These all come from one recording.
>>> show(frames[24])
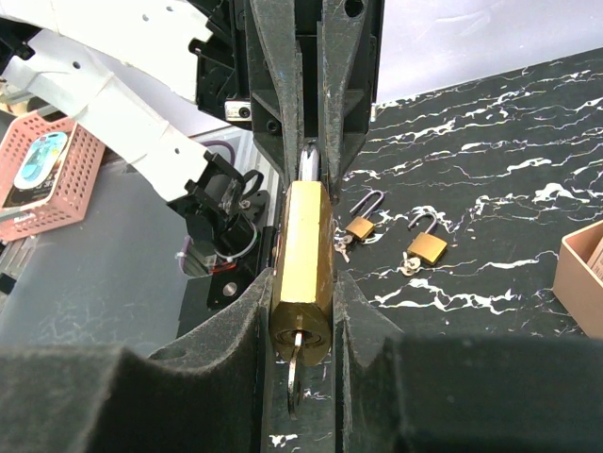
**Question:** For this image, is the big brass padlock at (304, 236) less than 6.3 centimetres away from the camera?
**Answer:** No.

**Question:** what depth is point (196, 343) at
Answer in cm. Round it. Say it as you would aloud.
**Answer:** Eight centimetres.

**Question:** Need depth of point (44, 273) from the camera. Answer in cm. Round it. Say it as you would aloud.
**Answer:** Seventy-four centimetres.

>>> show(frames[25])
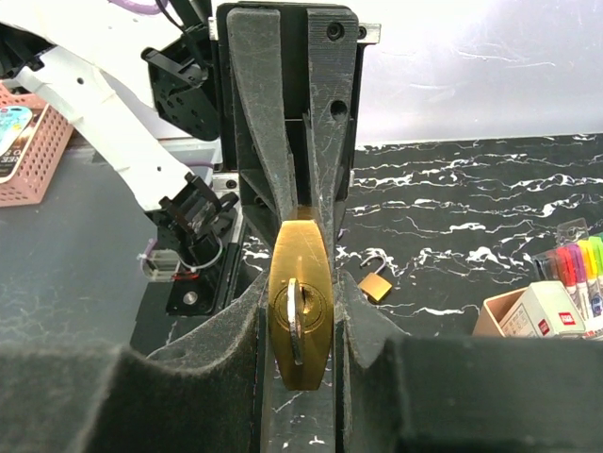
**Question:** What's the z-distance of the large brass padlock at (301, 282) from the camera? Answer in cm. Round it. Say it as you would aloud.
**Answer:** Ten centimetres.

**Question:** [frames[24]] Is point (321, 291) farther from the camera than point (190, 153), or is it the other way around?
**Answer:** Point (190, 153).

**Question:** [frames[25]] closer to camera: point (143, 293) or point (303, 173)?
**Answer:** Point (303, 173).

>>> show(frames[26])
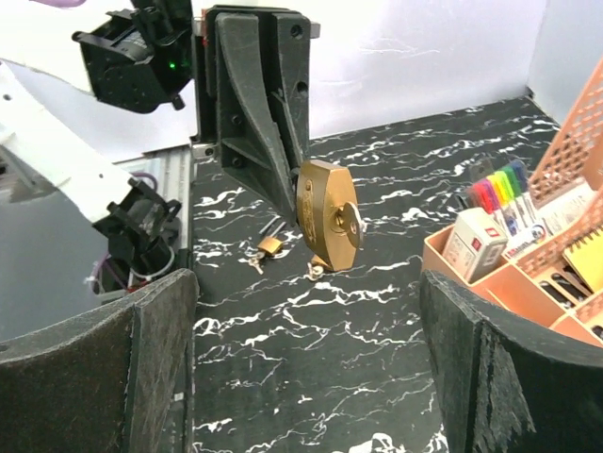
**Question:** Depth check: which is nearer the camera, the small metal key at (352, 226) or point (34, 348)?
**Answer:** Point (34, 348).

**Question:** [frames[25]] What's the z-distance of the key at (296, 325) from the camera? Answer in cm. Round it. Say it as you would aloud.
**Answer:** Ten centimetres.

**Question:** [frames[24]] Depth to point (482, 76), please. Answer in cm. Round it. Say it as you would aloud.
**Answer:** Sixty-six centimetres.

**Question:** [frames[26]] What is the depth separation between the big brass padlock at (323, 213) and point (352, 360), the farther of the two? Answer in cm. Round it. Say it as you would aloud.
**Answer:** Thirty-one centimetres.

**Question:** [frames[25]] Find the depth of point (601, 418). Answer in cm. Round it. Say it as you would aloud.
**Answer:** Three centimetres.

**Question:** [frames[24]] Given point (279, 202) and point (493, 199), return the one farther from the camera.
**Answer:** Point (279, 202).

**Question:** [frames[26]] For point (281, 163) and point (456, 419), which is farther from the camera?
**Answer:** Point (281, 163).

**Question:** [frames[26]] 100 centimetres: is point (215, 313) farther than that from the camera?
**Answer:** No.

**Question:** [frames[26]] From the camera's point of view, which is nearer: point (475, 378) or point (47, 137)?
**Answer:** Point (475, 378).

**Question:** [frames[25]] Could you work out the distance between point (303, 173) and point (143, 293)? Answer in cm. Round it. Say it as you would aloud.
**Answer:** Fifty centimetres.

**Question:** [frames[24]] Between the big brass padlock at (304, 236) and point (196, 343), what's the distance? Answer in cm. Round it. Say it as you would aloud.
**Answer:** Five centimetres.

